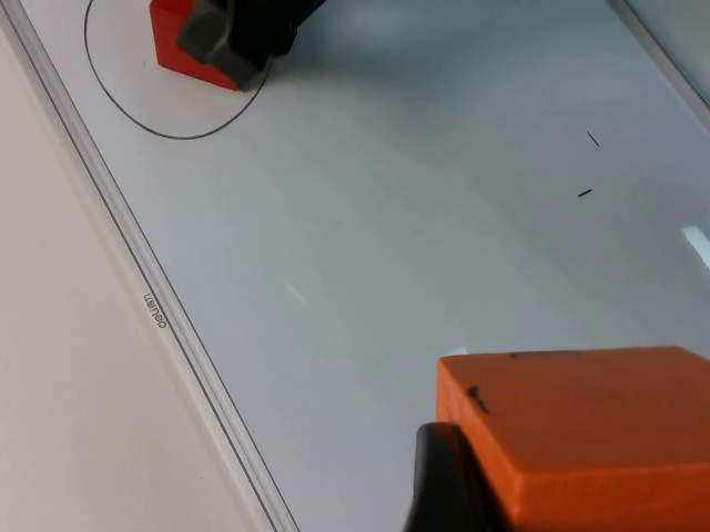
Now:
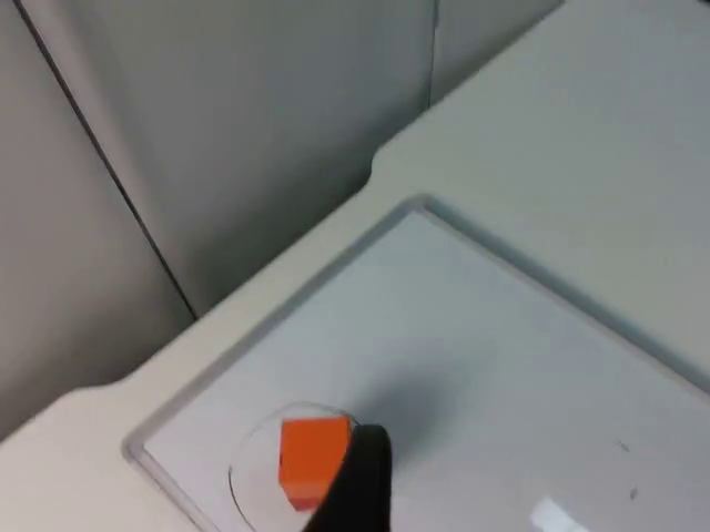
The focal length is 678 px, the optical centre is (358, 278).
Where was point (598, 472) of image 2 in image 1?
[545, 146]
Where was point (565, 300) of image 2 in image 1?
out of view
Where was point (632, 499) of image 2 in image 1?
[573, 185]
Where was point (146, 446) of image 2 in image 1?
out of view
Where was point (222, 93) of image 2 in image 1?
out of view
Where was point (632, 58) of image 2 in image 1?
out of view
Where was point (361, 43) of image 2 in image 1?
out of view
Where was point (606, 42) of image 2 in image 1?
out of view
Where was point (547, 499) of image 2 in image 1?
[472, 151]
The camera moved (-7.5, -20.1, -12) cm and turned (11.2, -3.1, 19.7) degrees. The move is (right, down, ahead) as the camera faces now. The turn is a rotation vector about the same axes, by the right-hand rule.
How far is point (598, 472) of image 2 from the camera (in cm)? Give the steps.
In image 1: (545, 146)
Lens distortion: small
With the camera's turn undone = (545, 146) rotated by (-11.2, 3.1, -19.7) degrees = (546, 216)
Disparity in y = 216 - 472 = -256 px
Pixels from centre = 216 - 278 = -62 px
Depth = (focal length * move down - pixels from centre * move ahead) / disparity = (678 * (-20.1) - (-62) * (-12)) / (-256) = (-13627.8 - 744) / (-256) = -14371.8 / (-256) = 56.1 cm
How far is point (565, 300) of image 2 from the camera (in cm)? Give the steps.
In image 1: out of view, so can't triangulate
Estimated depth: about 66.0 cm
